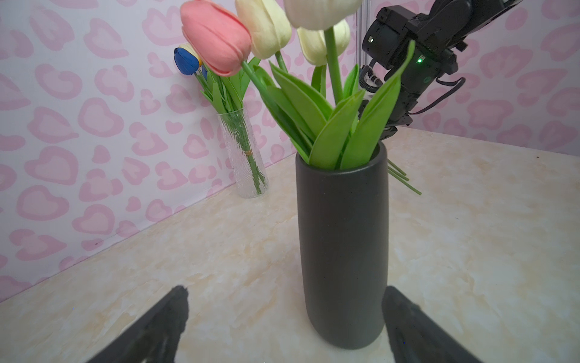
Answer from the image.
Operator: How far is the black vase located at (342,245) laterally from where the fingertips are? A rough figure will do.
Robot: 5 cm right
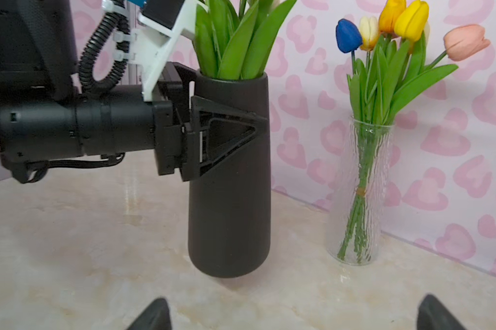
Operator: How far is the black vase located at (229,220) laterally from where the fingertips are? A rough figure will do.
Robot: 6 cm left
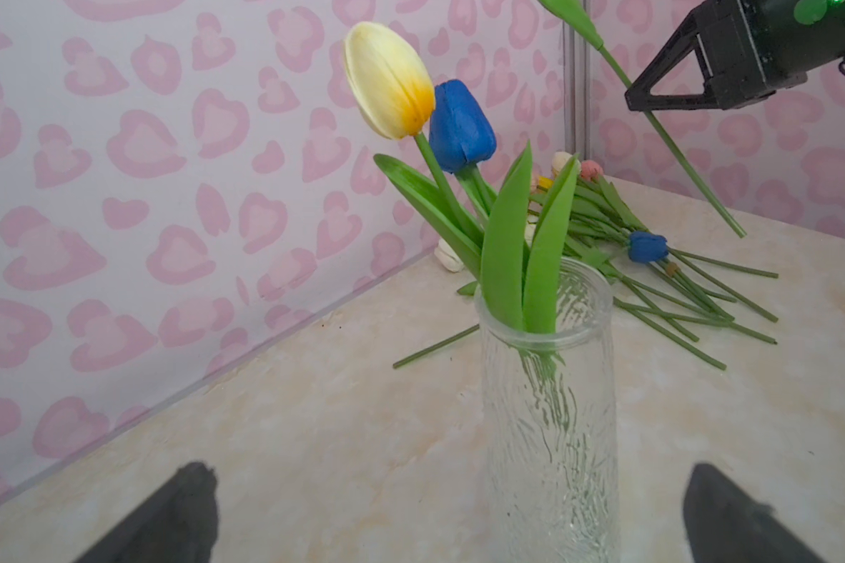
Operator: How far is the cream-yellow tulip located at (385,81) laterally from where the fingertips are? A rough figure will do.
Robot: 2 cm left
